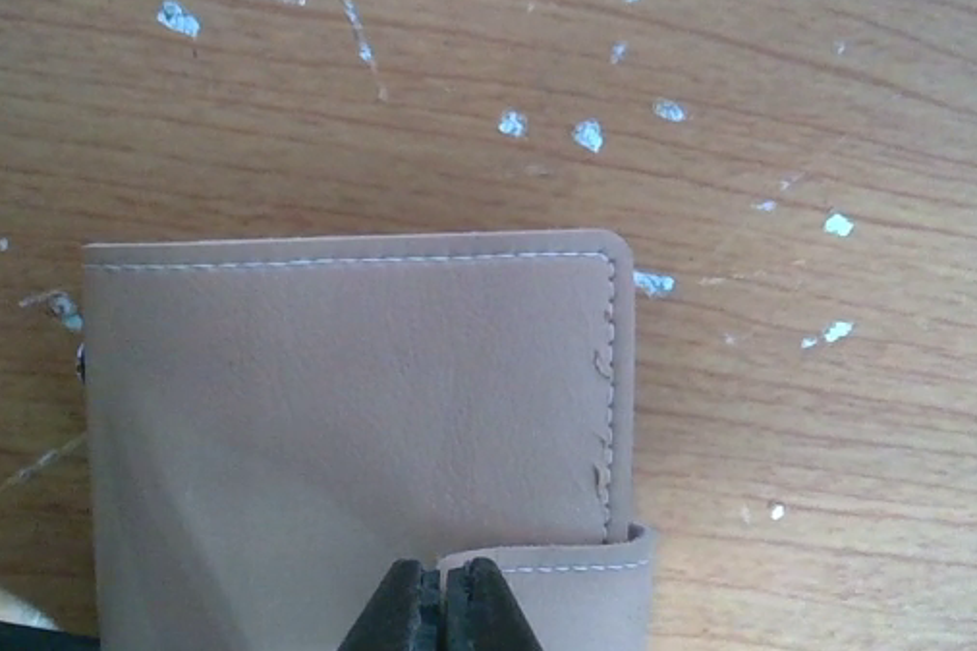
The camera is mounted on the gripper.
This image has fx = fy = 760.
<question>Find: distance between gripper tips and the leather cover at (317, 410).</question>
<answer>~29 millimetres</answer>
